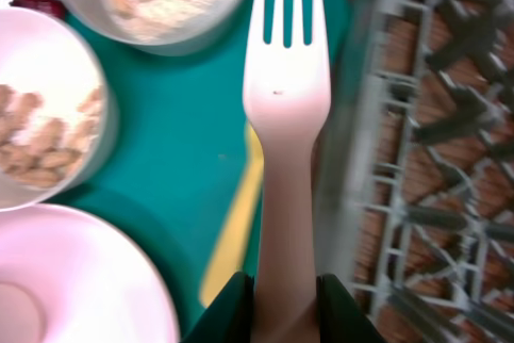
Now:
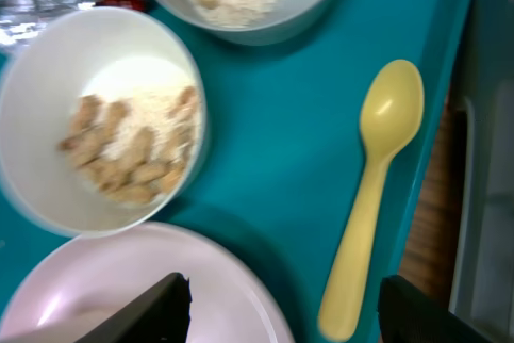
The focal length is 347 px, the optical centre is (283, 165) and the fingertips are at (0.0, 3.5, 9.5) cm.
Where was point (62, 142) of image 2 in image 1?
out of view
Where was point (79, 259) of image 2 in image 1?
out of view
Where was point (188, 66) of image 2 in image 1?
[95, 68]
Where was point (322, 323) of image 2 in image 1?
[202, 294]
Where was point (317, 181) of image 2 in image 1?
[207, 174]
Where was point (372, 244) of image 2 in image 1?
[250, 228]
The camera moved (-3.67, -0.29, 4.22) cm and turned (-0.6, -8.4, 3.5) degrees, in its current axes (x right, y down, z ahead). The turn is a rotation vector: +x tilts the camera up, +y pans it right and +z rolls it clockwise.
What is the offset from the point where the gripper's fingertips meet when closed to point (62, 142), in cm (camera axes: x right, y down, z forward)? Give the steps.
Same point in image 1: out of view, so can't triangulate
Depth ≈ 21.4 cm
Right of the camera ≈ -13.8 cm
Down from the camera ≈ -1.5 cm
Offset = (right, down, depth) - fingertips = (-13.8, -1.5, 21.4) - (0.0, 3.5, 9.5) = (-13.8, -5.0, 11.9) cm
Between the fingers? no
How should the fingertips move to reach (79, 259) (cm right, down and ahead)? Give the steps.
Same point in image 1: out of view, so can't triangulate
Depth ≈ 20.9 cm
Right of the camera = (x - centre x) × depth / focal length = (79 - 283) × 20.9 / 347 = -12.3 cm
Down from the camera = (y - centre y) × depth / focal length = (259 - 165) × 20.9 / 347 = 5.7 cm
Offset = (right, down, depth) - fingertips = (-12.3, 5.7, 20.9) - (0.0, 3.5, 9.5) = (-12.3, 2.2, 11.4) cm
Between the fingers? no
